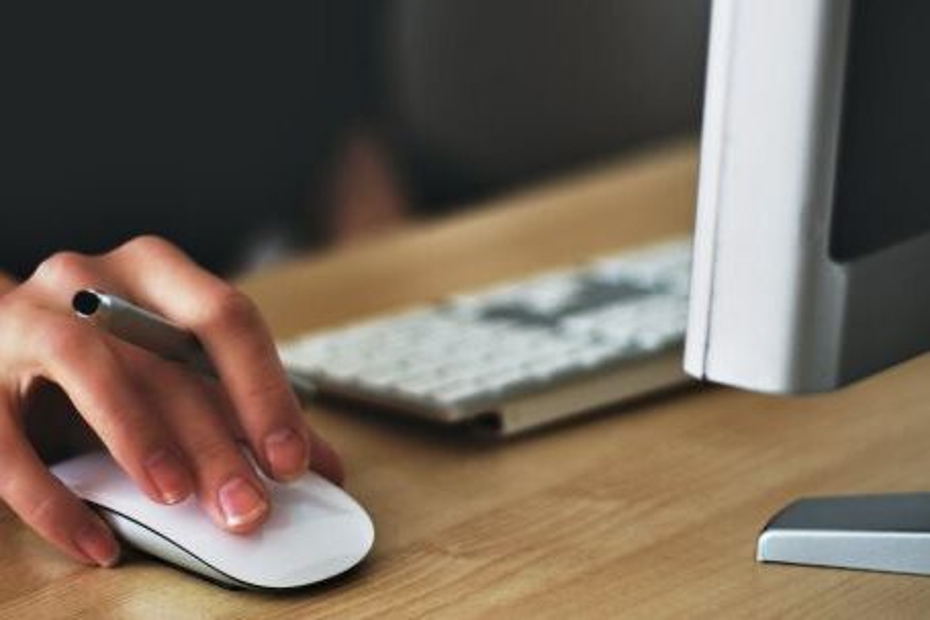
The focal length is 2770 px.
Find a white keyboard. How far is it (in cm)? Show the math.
Location: (518, 346)
Endpoints: (293, 371), (685, 314)
Apparent size = √((685 − 293)² + (371 − 314)²) = 396 px
Physical size ≈ 15.6 cm
Depth = focal length × physical size ÷ apparent size = 2770 × 15.6 ÷ 396 = 109.1 cm
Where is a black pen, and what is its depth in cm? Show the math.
Location: (154, 334)
Endpoints: (72, 299), (309, 395)
Apparent size = √((309 − 72)² + (395 − 299)²) = 256 px
Physical size ≈ 8.4 cm
Depth = focal length × physical size ÷ apparent size = 2770 × 8.4 ÷ 256 = 90.9 cm
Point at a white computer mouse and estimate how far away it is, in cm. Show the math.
Location: (223, 555)
Endpoints: (52, 469), (366, 551)
Apparent size = √((366 − 52)² + (551 − 469)²) = 325 px
Physical size ≈ 10.4 cm
Depth = focal length × physical size ÷ apparent size = 2770 × 10.4 ÷ 325 = 88.6 cm
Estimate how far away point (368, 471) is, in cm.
99.8
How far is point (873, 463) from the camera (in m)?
0.989
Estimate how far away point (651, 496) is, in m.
0.964
